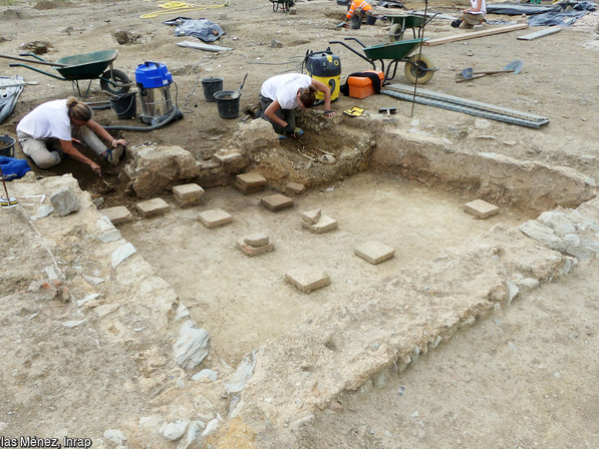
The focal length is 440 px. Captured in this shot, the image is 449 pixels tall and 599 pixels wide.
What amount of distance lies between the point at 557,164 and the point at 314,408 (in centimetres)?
429

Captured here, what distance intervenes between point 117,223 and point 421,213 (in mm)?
3439

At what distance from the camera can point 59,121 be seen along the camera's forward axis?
16.9ft

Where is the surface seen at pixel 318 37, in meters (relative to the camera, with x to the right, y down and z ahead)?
(0.51, -4.99, 11.72)

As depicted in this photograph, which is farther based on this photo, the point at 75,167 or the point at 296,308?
the point at 75,167

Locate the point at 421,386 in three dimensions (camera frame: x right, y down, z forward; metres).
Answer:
(0.68, 0.90, 2.46)

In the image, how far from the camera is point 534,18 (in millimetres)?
13670

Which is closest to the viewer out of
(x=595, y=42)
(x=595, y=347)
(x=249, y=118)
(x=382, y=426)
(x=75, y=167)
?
(x=382, y=426)

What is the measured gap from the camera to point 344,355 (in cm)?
245

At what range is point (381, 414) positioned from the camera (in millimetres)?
2289

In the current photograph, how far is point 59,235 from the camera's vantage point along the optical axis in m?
3.58

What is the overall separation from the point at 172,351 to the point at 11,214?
90.3 inches

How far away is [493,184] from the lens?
207 inches

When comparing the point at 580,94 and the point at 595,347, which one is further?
the point at 580,94

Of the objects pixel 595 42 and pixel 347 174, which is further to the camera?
pixel 595 42

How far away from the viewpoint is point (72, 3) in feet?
61.8

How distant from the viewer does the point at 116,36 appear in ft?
41.0

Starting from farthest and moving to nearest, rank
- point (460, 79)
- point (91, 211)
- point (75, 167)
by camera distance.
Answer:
point (460, 79) > point (75, 167) > point (91, 211)

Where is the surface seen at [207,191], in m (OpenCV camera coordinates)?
(-1.21, -0.43, 5.70)

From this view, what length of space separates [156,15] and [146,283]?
14.5m

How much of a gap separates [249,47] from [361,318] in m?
9.73

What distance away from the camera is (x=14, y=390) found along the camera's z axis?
225 centimetres

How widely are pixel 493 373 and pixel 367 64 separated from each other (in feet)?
25.3
